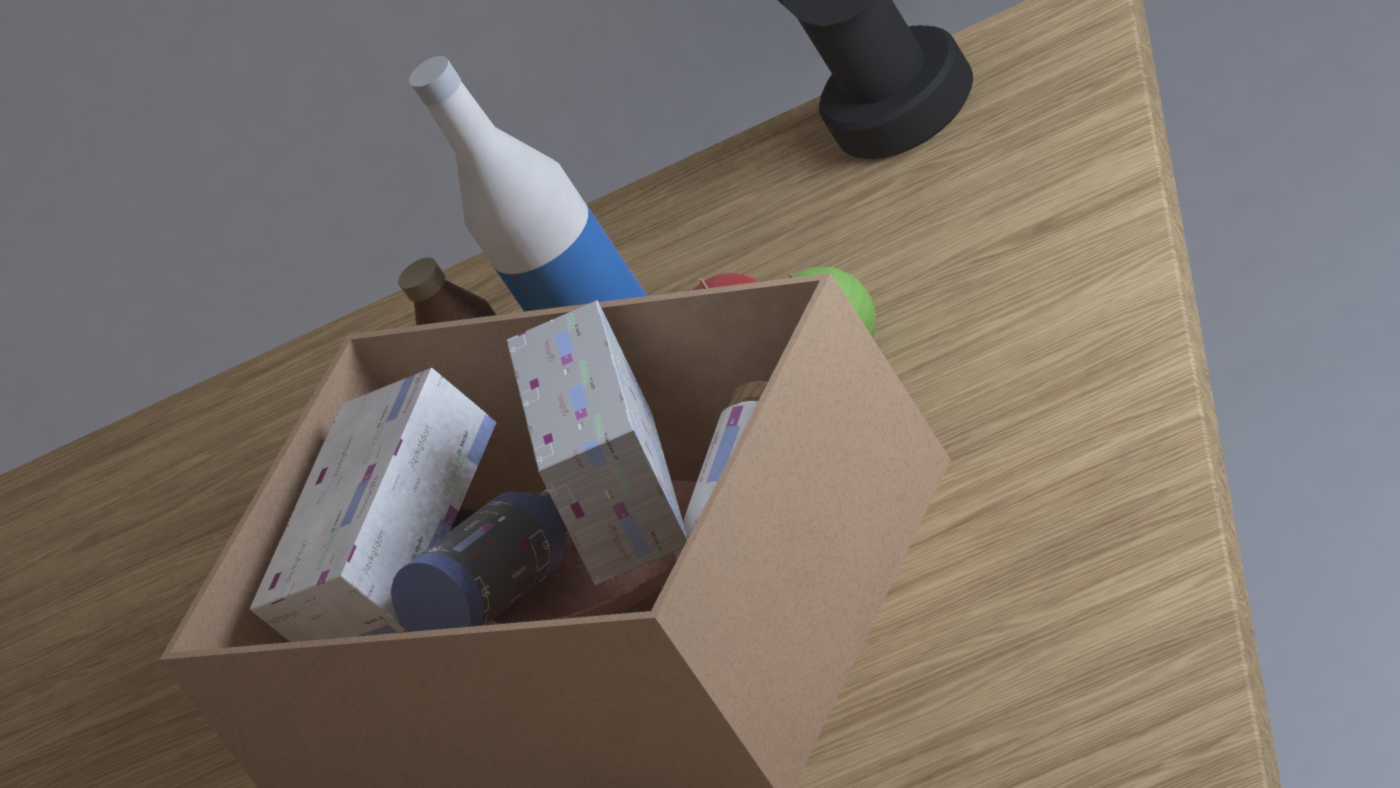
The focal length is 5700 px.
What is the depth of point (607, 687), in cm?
350.4
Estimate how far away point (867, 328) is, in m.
3.814
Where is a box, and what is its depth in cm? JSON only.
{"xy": [596, 443], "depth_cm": 353.5}
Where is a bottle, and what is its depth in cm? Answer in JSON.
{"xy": [481, 564], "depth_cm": 363.0}
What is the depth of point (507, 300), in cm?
411.9
